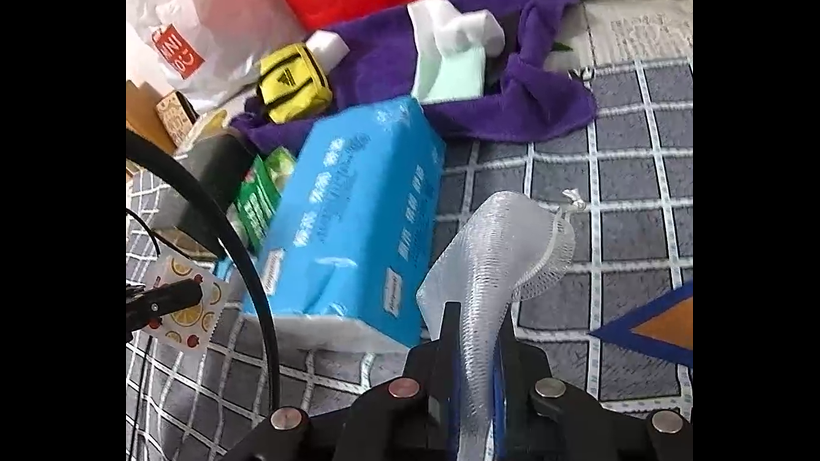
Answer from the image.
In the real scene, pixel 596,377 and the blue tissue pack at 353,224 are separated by 14cm, point to point.
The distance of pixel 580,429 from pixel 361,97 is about 36cm.
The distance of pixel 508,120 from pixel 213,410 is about 31cm.
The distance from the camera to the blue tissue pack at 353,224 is 19cm.
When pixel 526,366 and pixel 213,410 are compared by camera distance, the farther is pixel 213,410.
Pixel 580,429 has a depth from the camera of 6cm.
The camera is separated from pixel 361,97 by 36cm.
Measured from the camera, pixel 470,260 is 12cm away.
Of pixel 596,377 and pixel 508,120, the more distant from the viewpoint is pixel 508,120.
